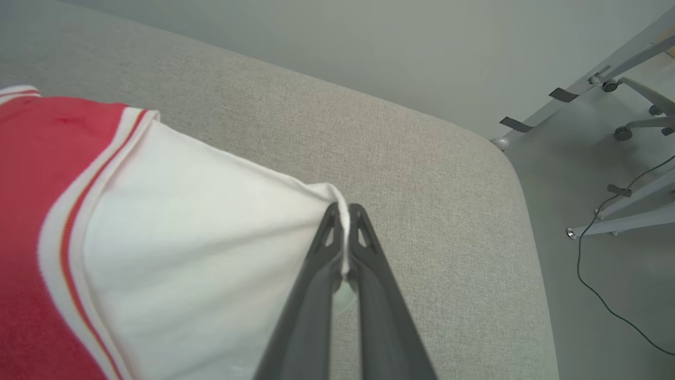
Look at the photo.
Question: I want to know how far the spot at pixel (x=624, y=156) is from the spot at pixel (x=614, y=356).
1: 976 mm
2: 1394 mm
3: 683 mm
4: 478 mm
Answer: 1: 976 mm

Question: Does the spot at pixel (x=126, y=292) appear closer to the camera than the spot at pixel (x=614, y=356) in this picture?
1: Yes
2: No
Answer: 1: Yes

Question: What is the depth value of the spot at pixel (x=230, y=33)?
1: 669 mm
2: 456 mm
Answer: 2: 456 mm

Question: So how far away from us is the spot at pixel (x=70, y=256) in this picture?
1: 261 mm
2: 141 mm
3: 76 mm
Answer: 2: 141 mm

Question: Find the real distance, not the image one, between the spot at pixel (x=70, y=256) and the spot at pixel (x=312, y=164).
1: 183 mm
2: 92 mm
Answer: 1: 183 mm

